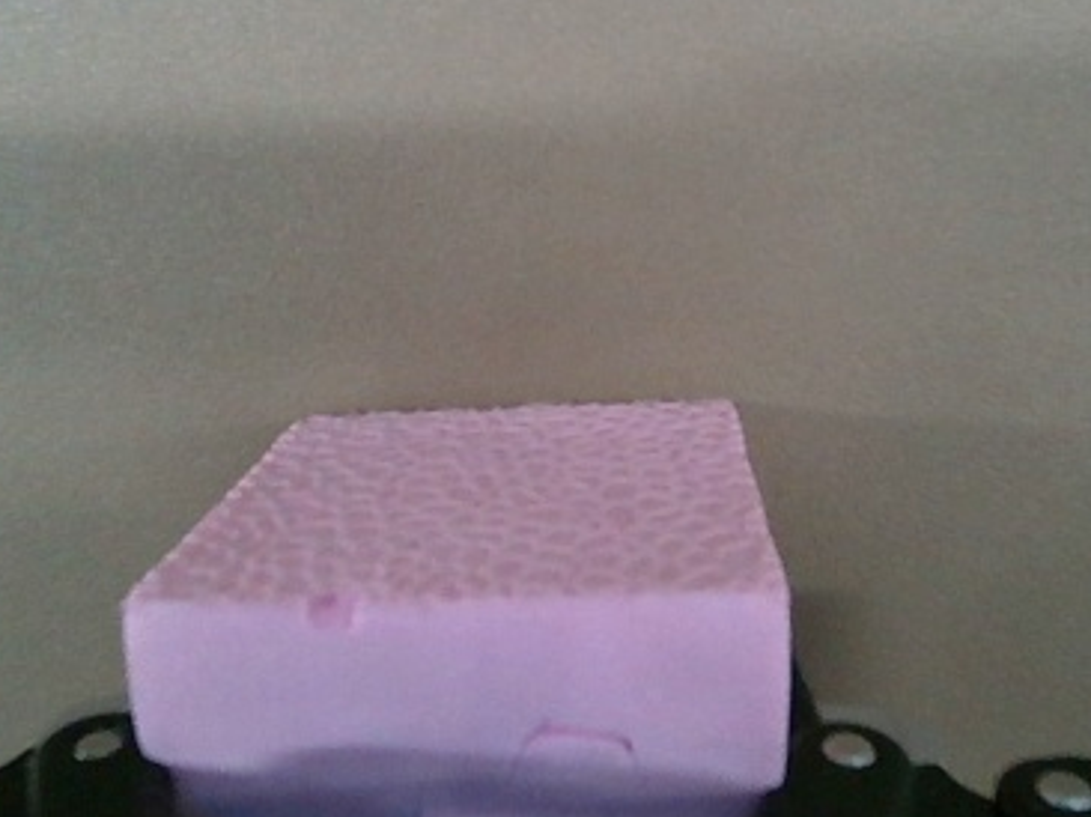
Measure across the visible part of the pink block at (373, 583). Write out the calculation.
True size ~ 6.0 cm
Edge pixels: (145, 575), (789, 598)
Size in the image = sqrt((789 - 145)**2 + (598 - 575)**2) = 644 px
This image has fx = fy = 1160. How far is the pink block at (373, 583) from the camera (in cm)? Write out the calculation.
Depth = focal length * true size / size in the image = 1160 * 6.0 / 644 = 10.8 cm
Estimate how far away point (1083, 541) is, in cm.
15.9
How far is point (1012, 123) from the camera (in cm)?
14.5
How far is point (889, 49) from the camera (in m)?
0.143
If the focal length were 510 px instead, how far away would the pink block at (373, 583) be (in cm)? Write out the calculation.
Depth = focal length * true size / size in the image = 510 * 6.0 / 644 = 4.8 cm
